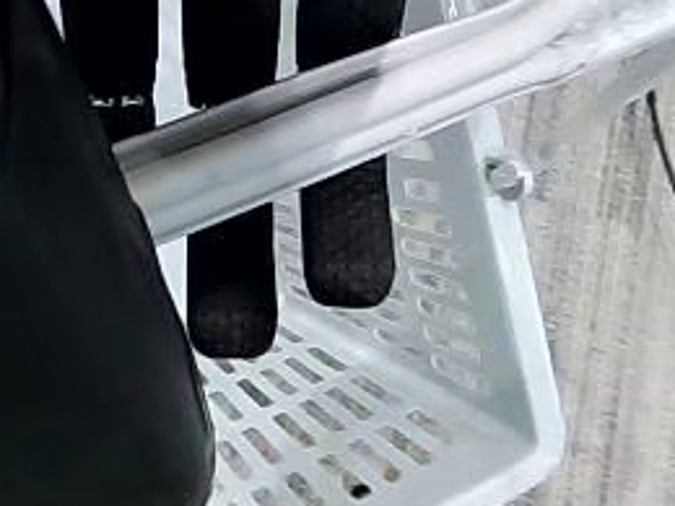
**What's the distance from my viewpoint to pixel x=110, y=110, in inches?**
4.1 in

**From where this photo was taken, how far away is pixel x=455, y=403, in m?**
0.340 m

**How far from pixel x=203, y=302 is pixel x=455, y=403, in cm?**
23.3 cm

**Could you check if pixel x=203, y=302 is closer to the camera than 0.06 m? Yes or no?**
No

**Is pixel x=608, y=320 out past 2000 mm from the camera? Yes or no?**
No

